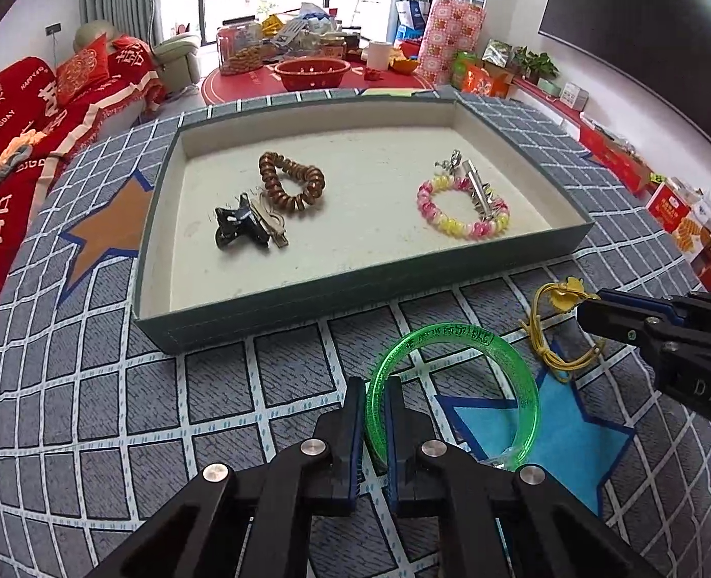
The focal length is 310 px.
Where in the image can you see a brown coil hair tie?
(290, 183)

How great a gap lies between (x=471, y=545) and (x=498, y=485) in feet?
0.078

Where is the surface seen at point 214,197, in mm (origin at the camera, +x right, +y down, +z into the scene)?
(-106, -69, 213)

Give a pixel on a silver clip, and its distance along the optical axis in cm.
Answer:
(477,188), 21.7 cm

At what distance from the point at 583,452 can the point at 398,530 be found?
0.106 m

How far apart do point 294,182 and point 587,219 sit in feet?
0.725

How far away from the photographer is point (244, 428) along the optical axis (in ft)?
0.408

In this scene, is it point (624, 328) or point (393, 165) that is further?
point (393, 165)

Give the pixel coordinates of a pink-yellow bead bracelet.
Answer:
[462,212]

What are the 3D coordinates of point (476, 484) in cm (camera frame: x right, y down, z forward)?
(2.7, 4.4, 5.8)

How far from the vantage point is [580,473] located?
0.111 meters

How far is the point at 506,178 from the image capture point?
0.842 ft

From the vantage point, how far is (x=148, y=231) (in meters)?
0.150

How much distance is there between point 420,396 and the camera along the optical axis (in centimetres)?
13.8

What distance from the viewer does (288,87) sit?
61.2cm

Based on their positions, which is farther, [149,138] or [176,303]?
[149,138]

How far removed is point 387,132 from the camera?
285mm

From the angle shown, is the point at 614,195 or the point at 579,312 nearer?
the point at 579,312

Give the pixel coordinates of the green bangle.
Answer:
[505,364]

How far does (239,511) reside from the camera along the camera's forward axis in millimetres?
58

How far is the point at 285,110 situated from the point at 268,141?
0.110 ft
